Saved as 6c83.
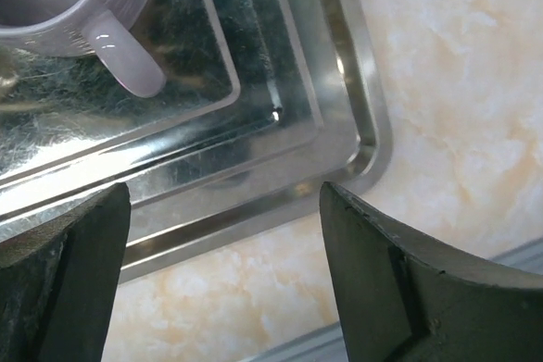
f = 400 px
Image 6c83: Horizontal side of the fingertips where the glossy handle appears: left
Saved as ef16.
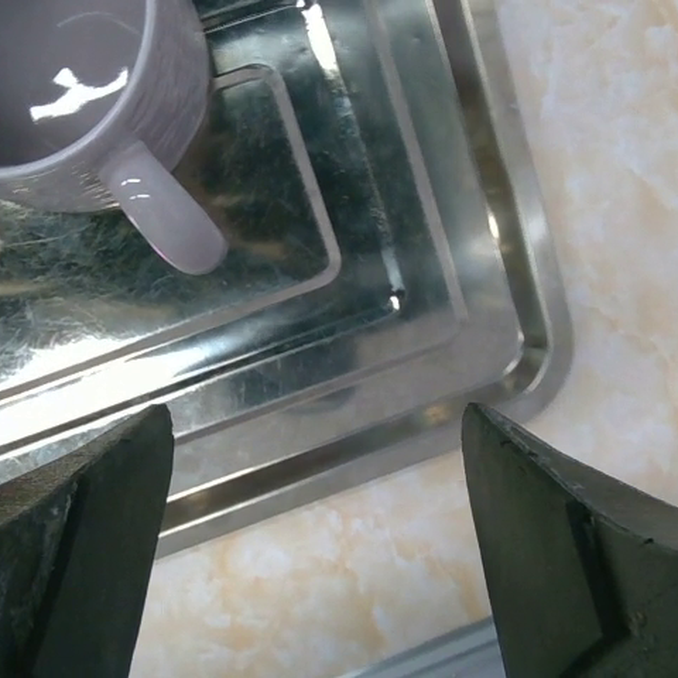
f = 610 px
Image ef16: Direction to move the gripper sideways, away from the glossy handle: right.
